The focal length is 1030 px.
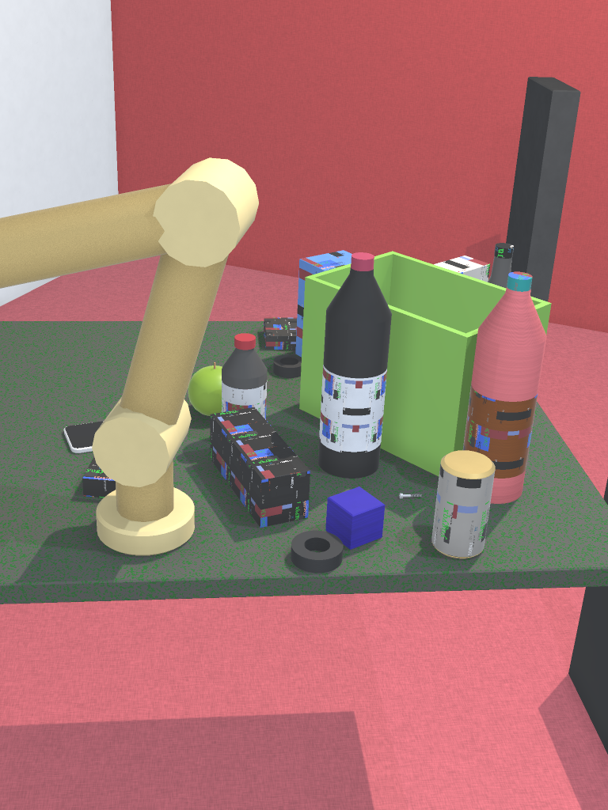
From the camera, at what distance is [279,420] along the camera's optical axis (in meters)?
1.593

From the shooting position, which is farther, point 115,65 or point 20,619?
point 115,65

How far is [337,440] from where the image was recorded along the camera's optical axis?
142.3cm

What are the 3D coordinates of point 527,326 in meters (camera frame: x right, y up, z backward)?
(0.282, 0.099, -1.298)

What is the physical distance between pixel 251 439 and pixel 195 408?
0.222 meters

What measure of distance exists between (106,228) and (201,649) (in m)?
1.612

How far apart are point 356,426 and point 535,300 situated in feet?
1.071

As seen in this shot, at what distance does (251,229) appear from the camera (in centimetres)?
489.1

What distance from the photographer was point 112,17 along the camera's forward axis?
4.729 meters

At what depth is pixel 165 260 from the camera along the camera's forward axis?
1.115 meters

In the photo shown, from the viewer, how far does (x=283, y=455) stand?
4.420 ft

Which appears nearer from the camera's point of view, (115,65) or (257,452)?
(257,452)

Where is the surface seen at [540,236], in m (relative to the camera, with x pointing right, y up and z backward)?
(0.815, 0.583, -3.552)

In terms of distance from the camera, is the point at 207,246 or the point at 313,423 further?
the point at 313,423

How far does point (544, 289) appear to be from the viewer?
364.5 cm

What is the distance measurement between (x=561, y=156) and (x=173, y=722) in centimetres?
224.1

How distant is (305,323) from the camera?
1.562 meters
